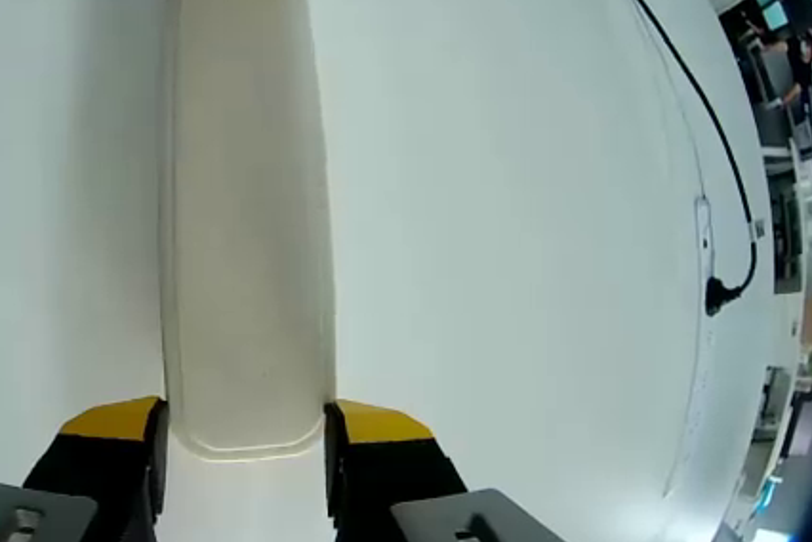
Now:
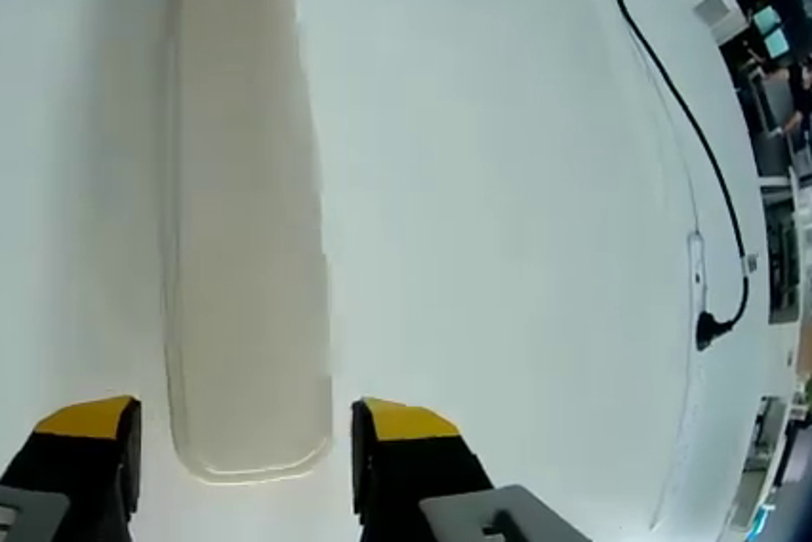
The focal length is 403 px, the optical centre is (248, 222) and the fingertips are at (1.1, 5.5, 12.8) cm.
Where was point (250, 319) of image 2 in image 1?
[255, 302]
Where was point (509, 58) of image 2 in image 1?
[510, 27]
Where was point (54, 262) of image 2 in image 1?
[53, 252]
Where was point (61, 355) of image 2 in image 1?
[65, 350]
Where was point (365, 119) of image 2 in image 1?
[368, 90]
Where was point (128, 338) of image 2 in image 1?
[130, 330]
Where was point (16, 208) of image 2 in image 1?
[12, 196]
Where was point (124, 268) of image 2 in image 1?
[124, 255]
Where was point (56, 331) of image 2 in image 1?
[58, 324]
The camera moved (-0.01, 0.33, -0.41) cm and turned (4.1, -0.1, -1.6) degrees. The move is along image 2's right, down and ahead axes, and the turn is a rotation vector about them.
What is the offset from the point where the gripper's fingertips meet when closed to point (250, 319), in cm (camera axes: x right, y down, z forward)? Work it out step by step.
Match in image 1: (255, 302)
Lens distortion: small
With the camera's turn undone = (255, 302) rotated by (-4.1, 0.1, 1.6) degrees = (253, 333)
Parallax in y = 333 - 319 = 14 px
Pixels from centre = 333 - 222 = 111 px
Depth = (focal length * move down - pixels from centre * move ahead) / parallax = (403 * 0.33 - 111 * (-0.41)) / 14 = (132.99 - (-45.51)) / 14 = 178.5 / 14 = 12.8 cm
Right of the camera = (x - centre x) * depth / focal length = (250 - 248) * 12.8 / 403 = 0.1 cm
Down from the camera = (y - centre y) * depth / focal length = (319 - 222) * 12.8 / 403 = 3.1 cm
From the fingertips = (right, down, depth) - fingertips = (0.1, 3.1, 12.8) - (1.1, 5.5, 12.8) = (-1.0, -2.4, 0.0) cm
Is that point where the fingertips would close? no
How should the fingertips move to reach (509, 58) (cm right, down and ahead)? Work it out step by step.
Match in image 1: (510, 27)
Lens distortion: too large to triangulate
Depth by eye ~ 19.7 cm
Right of the camera ~ 16.3 cm
Down from the camera ~ -10.2 cm
From the fingertips = (right, down, depth) - fingertips = (16.3, -10.2, 19.7) - (1.1, 5.5, 12.8) = (15.2, -15.7, 6.9) cm
Is that point where the fingertips would close? no
